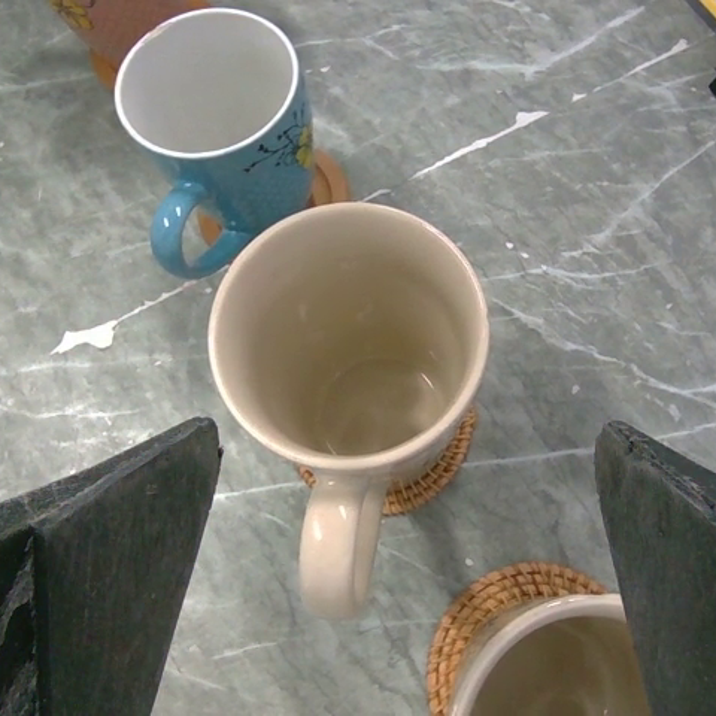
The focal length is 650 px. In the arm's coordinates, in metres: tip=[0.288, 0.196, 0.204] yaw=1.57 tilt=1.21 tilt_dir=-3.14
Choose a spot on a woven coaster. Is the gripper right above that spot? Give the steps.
Woven coaster: pixel (527, 582)
Spot straight below the gripper: (422, 519)
Offset right in the picture ≈ 0.052 m
Offset up in the picture ≈ -0.031 m
Picture right, in the arm's axes = (cos(yaw), sin(yaw)) = (cos(1.57), sin(1.57)) = (0.001, 1.000)
Picture up, in the arm's axes = (-sin(yaw), cos(yaw)) = (-1.000, 0.001)
Move = offset right × picture right + offset up × picture up = 0.052 × (0.001, 1.000) + (-0.031) × (-1.000, 0.001) = (0.031, 0.052) m
New position = tip + move = (0.288, 0.196) + (0.031, 0.052) = (0.319, 0.248) m
Length of the move = √(0.031² + 0.052²) = 0.061 m
Lined up (within 0.02 m)? 0.061 ≥ 0.02, so no
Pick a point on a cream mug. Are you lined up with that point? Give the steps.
Cream mug: pixel (351, 313)
Spot straight below the gripper: (422, 519)
Offset right in the picture ≈ -0.030 m
Offset up in the picture ≈ 0.079 m
Picture right, in the arm's axes = (cos(yaw), sin(yaw)) = (cos(1.57), sin(1.57)) = (0.001, 1.000)
Picture up, in the arm's axes = (-sin(yaw), cos(yaw)) = (-1.000, 0.001)
Move = offset right × picture right + offset up × picture up = -0.030 × (0.001, 1.000) + 0.079 × (-1.000, 0.001) = (-0.079, -0.030) m
New position = tip + move = (0.288, 0.196) + (-0.079, -0.030) = (0.209, 0.166) m
Length of the move = √((-0.079)² + (-0.030)²) = 0.085 m
Lined up (within 0.02 m)? 0.085 ≥ 0.02, so no
